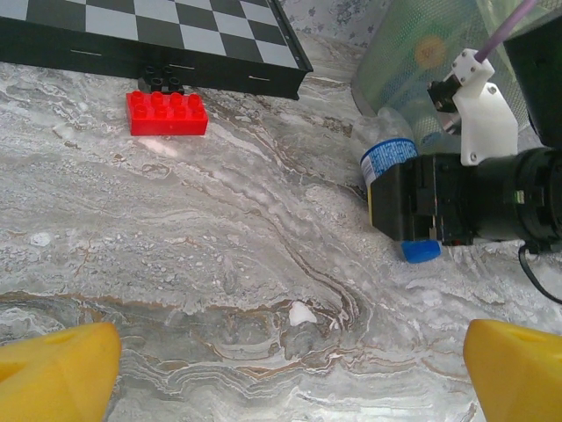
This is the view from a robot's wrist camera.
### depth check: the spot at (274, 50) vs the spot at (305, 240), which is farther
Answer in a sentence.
For the spot at (274, 50) versus the spot at (305, 240), the deeper object is the spot at (274, 50).

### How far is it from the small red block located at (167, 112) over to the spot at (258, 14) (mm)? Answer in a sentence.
The straight-line distance between the small red block located at (167, 112) and the spot at (258, 14) is 201 mm.

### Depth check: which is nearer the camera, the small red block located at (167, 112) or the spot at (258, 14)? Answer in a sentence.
In the depth comparison of the small red block located at (167, 112) and the spot at (258, 14), the closer one is the small red block located at (167, 112).

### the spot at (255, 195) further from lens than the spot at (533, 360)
Yes.

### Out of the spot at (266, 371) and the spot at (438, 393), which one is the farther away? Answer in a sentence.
Depth comparison of the spot at (266, 371) and the spot at (438, 393): the farther is the spot at (438, 393).

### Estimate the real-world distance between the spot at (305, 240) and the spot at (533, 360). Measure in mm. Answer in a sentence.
Measured point to point, the spot at (305, 240) and the spot at (533, 360) are 228 mm apart.

